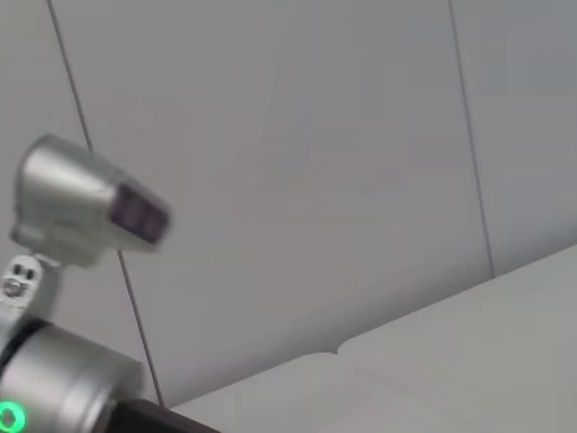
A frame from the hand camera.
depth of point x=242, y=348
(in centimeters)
91.2 cm
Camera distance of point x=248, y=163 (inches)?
34.4 in
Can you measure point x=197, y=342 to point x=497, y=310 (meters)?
0.299 m
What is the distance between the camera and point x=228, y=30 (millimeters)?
837 mm
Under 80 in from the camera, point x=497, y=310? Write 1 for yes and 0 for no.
1
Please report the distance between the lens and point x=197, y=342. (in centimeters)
88.7 cm
